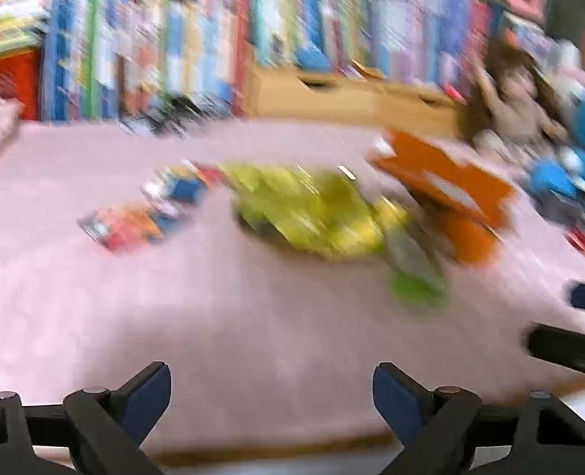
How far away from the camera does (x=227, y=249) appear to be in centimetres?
34.1

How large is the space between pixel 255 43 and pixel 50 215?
1.645 feet

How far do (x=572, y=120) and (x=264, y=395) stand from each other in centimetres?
71.6

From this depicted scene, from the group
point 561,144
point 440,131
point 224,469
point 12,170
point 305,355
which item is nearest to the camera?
point 224,469

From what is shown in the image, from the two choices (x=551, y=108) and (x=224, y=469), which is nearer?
(x=224, y=469)

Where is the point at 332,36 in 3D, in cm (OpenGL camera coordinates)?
(8.0, 39.3, -74.3)

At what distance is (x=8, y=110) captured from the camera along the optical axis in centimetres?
54.8

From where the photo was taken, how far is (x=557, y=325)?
12.18 inches

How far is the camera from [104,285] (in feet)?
0.921

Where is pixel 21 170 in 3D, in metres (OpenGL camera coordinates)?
(-0.336, 0.090, -0.435)

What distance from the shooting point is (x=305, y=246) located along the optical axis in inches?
12.93

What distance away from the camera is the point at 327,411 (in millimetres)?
219

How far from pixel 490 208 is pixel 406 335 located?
0.473 feet

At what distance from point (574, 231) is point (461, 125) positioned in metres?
0.387

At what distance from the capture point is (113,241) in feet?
1.041

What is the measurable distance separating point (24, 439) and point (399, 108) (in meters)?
0.815

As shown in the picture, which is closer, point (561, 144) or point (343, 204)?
point (343, 204)

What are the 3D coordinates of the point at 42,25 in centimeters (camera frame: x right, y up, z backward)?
(-40.4, 36.1, -53.0)

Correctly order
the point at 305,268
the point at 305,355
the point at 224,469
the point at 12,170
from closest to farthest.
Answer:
1. the point at 224,469
2. the point at 305,355
3. the point at 305,268
4. the point at 12,170

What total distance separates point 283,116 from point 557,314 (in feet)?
1.848

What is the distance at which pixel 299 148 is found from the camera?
59.3cm

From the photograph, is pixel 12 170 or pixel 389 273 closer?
pixel 389 273

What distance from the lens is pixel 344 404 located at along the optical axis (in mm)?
225
